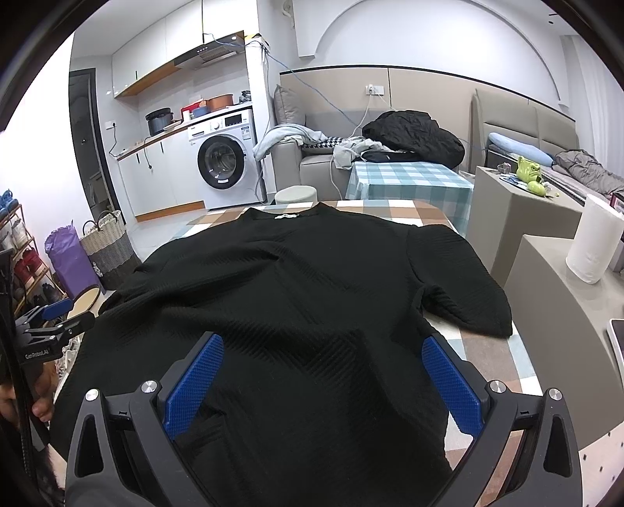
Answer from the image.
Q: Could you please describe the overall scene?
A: The photograph shows a home interior in which a black short-sleeved garment is spread out on a table with a checked covering, in front of a gripper with blue pads. Behind it are grey upholstered furniture with clothing piled nearby, a white front-loading washing machine and white kitchen cabinets. A roll of paper towels stands on a grey surface to the right, and shoes are stored on a rack to the left.
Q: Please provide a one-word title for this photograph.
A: Laundry
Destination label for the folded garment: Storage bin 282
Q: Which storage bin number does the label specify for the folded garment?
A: The label specifies storage bin 282.
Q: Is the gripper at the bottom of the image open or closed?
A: The gripper is open.
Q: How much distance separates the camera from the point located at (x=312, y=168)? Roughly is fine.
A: 164 centimeters
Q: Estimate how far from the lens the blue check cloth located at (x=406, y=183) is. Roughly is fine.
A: 101 centimeters
